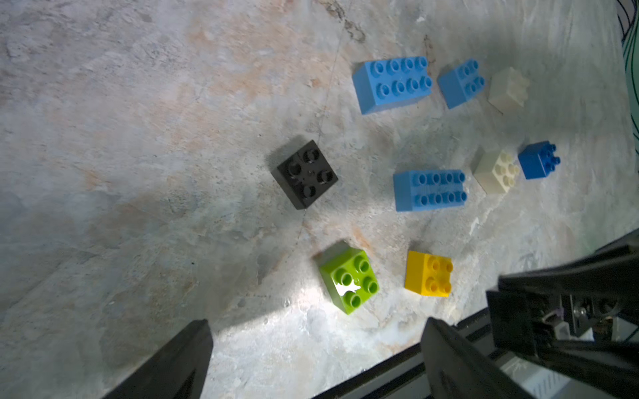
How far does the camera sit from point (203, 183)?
about 14.1 cm

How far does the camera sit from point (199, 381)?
about 8.6 cm

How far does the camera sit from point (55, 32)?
about 11.8 cm

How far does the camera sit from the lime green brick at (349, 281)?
about 15.2 cm

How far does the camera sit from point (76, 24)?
about 12.1 cm

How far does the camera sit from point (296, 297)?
about 16.1 cm

